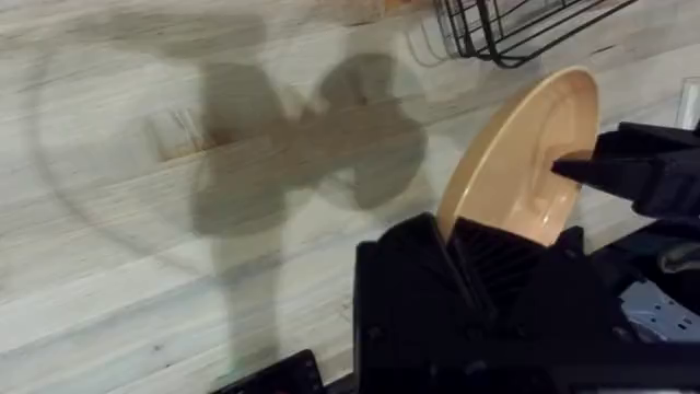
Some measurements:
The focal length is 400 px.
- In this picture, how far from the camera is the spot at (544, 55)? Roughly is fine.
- 57 cm
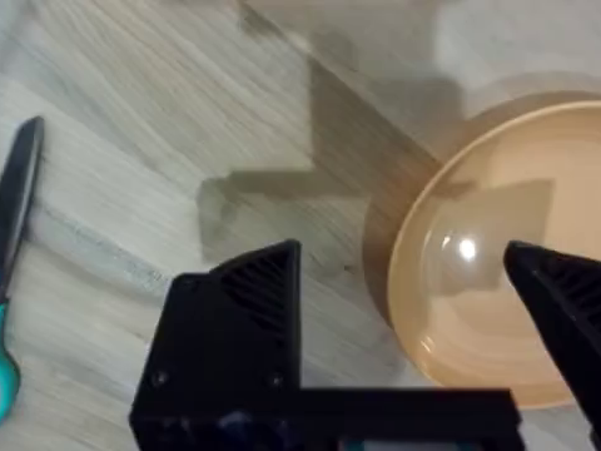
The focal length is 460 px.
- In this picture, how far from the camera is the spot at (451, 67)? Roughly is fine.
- 22 cm
